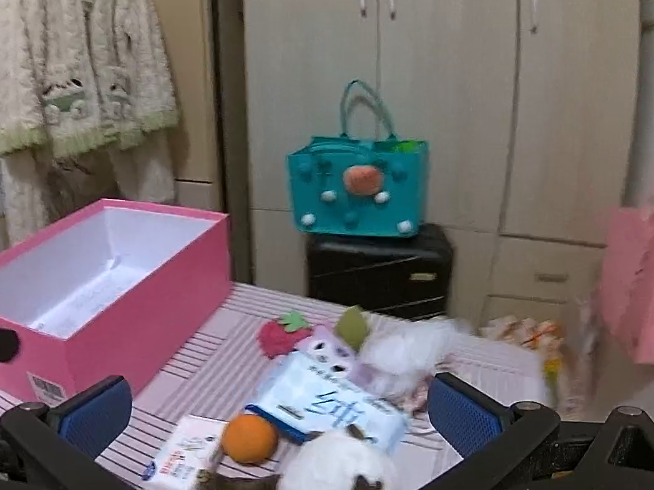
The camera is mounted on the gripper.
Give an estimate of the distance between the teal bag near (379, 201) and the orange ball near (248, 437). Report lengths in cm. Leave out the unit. 76.4
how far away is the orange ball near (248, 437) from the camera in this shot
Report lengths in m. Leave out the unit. 0.347
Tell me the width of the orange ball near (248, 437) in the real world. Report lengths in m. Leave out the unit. 0.043
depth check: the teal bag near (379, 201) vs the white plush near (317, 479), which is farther teal bag
